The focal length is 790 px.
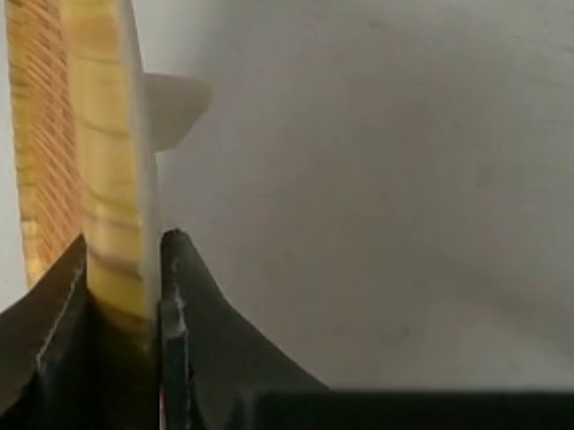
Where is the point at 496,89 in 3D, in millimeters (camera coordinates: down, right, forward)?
(-37, 60, 239)

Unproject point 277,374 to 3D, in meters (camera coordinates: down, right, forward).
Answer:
(0.017, -0.001, 0.084)

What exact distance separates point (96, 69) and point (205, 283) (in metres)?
0.04

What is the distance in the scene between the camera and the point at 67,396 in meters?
0.09

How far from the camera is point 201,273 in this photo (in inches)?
4.73

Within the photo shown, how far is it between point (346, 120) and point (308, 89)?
2.4 centimetres

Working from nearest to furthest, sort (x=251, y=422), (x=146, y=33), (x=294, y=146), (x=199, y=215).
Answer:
(x=251, y=422) → (x=294, y=146) → (x=199, y=215) → (x=146, y=33)

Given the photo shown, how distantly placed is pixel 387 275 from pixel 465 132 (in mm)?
52

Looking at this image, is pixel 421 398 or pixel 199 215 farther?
pixel 199 215

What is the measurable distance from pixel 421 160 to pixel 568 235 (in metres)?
0.05

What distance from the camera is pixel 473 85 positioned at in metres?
0.24

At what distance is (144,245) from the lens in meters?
0.11

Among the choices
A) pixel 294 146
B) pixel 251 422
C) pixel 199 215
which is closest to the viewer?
pixel 251 422

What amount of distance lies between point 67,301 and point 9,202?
402 mm

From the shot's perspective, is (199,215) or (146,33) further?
(146,33)

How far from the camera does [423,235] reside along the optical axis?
0.25 metres

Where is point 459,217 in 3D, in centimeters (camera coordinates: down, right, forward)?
(0.0, 5.0, 24.5)

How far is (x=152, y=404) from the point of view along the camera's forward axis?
0.11 meters

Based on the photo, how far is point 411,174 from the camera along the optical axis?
0.26m

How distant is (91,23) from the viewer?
0.11 meters

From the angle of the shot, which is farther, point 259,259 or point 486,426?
point 259,259

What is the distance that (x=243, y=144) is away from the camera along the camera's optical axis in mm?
319

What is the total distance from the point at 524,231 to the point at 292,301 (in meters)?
0.09
